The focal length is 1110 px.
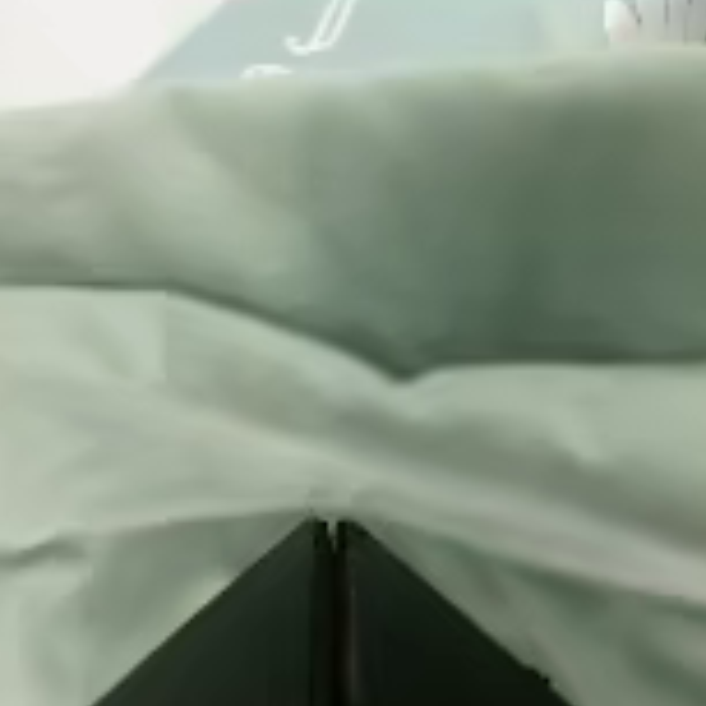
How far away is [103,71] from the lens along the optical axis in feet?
0.702

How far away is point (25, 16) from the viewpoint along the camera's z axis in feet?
0.650

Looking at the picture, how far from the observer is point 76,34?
8.19 inches

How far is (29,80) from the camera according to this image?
8.02 inches
